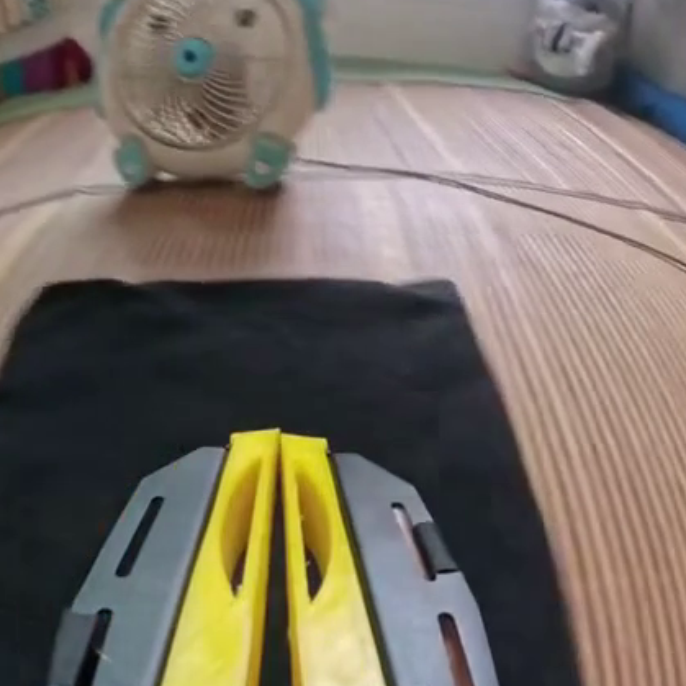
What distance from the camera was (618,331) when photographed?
17.39 inches

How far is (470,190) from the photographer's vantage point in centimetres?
66.8

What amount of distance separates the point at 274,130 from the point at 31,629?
625 mm

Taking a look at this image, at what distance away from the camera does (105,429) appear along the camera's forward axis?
31.1 cm

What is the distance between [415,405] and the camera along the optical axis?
34.7 centimetres

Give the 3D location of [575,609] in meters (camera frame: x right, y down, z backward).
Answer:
(0.156, 0.160, -0.243)

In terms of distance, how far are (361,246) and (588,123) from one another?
100.7 centimetres

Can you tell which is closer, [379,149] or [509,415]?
[509,415]

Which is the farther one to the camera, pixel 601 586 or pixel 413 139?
pixel 413 139

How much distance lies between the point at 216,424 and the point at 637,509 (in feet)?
1.058

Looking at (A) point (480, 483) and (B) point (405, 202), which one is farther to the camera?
(B) point (405, 202)

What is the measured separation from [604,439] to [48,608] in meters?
0.427

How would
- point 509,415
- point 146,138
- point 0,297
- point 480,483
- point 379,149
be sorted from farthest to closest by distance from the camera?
point 379,149 → point 146,138 → point 0,297 → point 509,415 → point 480,483

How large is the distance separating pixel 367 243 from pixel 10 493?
1.447ft

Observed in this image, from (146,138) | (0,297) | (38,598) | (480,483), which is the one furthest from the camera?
(146,138)

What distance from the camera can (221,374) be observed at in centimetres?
36.6

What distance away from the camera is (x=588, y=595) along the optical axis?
0.819 ft

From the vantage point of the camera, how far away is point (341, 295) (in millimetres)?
445

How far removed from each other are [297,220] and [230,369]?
276 millimetres

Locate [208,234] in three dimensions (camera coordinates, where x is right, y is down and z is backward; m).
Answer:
(-0.161, -0.137, -0.554)

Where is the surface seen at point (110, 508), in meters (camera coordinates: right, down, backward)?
(-0.154, 0.105, -0.265)

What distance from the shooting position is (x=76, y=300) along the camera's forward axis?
17.30 inches

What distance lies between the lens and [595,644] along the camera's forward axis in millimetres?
226
